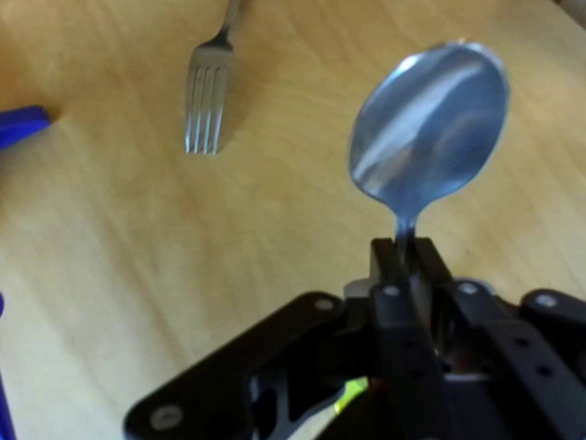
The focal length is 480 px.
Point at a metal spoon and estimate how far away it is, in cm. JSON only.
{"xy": [429, 121], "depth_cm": 13.9}
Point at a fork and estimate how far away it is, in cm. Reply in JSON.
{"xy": [208, 92], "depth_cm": 31.0}
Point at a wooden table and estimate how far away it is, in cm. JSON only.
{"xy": [126, 235], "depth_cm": 30.4}
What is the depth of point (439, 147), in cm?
14.3
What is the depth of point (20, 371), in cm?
28.4
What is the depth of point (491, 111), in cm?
13.7
